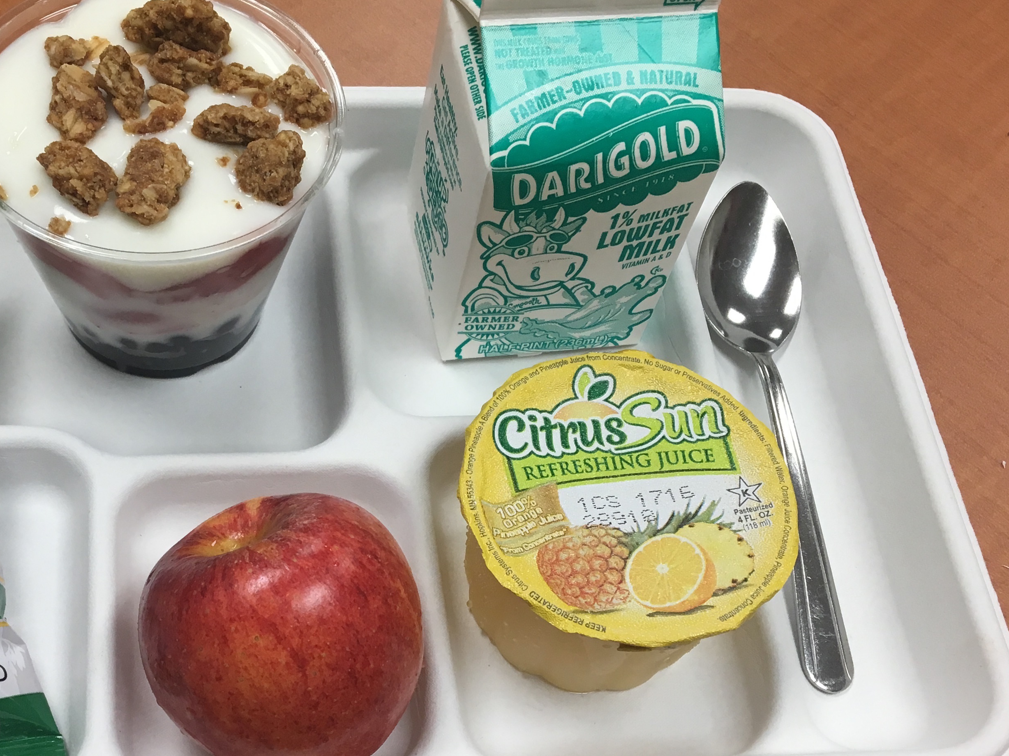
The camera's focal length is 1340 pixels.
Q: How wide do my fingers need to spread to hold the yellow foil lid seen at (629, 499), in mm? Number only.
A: 66
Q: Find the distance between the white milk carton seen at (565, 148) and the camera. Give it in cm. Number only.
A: 25.1
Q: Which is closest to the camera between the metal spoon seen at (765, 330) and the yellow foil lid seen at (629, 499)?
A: yellow foil lid
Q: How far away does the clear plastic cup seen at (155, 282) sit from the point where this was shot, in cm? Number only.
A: 26.0
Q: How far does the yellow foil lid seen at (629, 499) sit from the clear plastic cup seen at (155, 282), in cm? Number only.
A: 10.0
